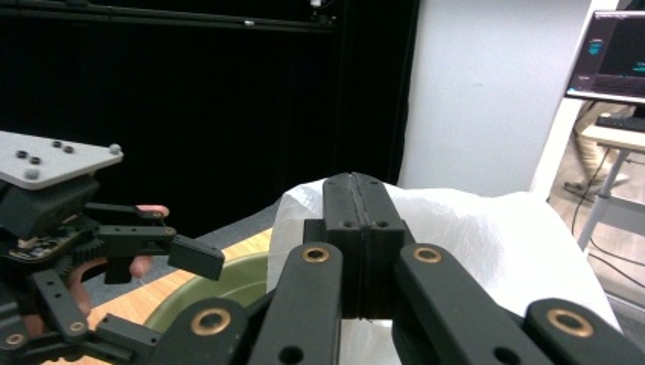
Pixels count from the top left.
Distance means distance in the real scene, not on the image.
A straight line from the spot at (266, 15) to the spot at (514, 148) would be 133 cm long.
Measured in 3D, the distance from the spot at (75, 85) to the spot at (279, 125) is 86 cm.
For the spot at (49, 157) versus the spot at (511, 79), closer to the camera is the spot at (49, 157).
The camera sees the spot at (266, 15) at a depth of 138 cm.
